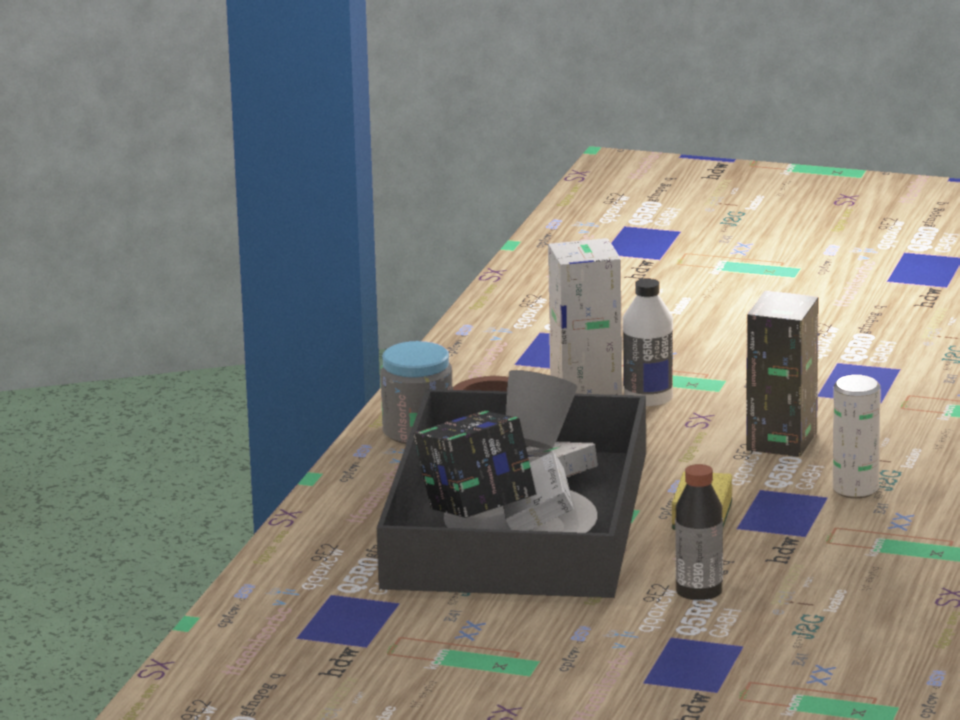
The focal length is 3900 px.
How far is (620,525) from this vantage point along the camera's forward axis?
428.8 cm

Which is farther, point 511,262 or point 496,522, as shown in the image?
point 511,262

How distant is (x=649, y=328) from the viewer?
15.357 feet

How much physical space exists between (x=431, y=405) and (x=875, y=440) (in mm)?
532

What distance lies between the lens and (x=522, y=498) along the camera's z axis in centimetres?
433.2

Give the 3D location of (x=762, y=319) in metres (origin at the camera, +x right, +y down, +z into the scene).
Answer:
(0.327, -0.047, 4.520)

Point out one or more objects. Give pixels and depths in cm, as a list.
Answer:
- can [856, 436]: 442.9 cm

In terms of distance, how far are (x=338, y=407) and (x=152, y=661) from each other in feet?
5.483

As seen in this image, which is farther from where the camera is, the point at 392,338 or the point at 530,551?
the point at 392,338

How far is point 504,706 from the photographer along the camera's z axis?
4022 millimetres

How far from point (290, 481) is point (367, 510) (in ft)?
4.587

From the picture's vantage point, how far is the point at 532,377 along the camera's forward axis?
4468 millimetres

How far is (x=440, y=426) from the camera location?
4373 millimetres

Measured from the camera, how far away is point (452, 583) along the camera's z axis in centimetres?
426.4

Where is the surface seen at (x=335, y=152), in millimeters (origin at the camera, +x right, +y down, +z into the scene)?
(-208, -299, 5620)

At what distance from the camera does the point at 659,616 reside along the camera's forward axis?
4.202 meters

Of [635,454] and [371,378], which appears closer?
[635,454]

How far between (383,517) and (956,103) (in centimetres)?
324.2
